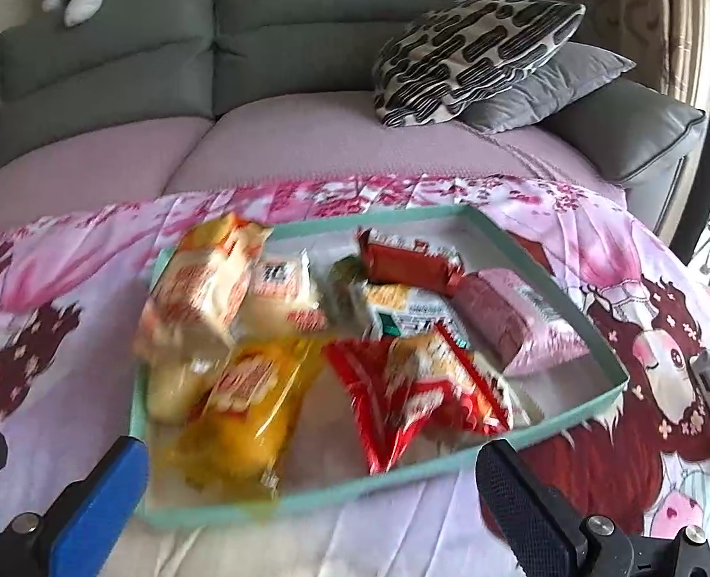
Out of pixel <471, 128> and pixel <78, 59>, closest to the camera is pixel <471, 128>.
In camera coordinates, pixel <467, 412> has a depth of 6.6 in.
The estimated depth of pixel <590, 220> from the camera is 16.5 in.
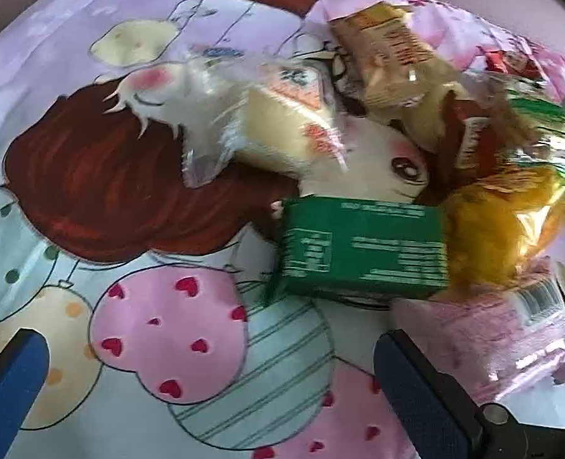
Out of pixel <270, 301> and pixel <254, 168>, closest to the camera is pixel <270, 301>.
In camera coordinates, pixel <448, 243> has a depth of 6.6 in.
The estimated depth of pixel <153, 315> from the camera is 5.8 in.
